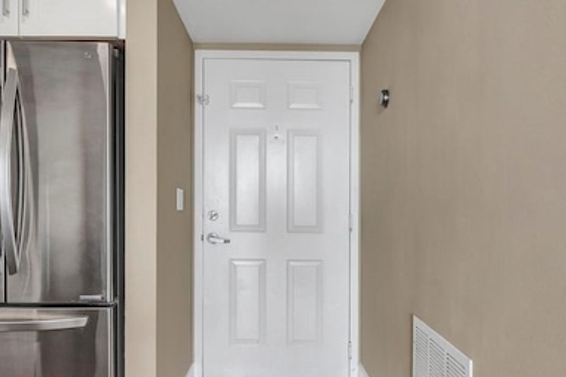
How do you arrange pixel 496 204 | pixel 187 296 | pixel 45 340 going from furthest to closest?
pixel 187 296, pixel 45 340, pixel 496 204

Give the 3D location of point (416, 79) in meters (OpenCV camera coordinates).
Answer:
(0.53, -0.43, 1.97)

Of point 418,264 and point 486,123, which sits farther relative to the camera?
point 418,264

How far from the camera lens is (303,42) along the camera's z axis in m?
3.17

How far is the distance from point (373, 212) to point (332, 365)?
1.12 meters

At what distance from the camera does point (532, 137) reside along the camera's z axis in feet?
3.58

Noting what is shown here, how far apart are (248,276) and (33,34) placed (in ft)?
6.07

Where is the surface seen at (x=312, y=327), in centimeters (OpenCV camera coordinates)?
(20, 93, 318)

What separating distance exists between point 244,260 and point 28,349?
4.78ft

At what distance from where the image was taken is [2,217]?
1.95 metres

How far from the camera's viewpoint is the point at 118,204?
6.89 ft

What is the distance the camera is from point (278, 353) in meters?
3.16

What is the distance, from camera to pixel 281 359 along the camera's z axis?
316cm

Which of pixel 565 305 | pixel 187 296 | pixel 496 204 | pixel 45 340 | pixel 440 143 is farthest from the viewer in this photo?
pixel 187 296

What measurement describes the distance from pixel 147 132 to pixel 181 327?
1.24 meters

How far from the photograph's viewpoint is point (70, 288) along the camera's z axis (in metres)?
2.00

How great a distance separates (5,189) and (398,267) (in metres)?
1.71

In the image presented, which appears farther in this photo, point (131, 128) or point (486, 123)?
point (131, 128)

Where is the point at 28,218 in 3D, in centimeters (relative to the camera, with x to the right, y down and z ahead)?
(-106, 13, 199)

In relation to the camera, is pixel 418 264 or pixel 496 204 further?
pixel 418 264

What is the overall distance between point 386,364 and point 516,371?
1.35m

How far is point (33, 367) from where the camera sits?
1974 millimetres

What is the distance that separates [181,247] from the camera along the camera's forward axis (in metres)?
2.76
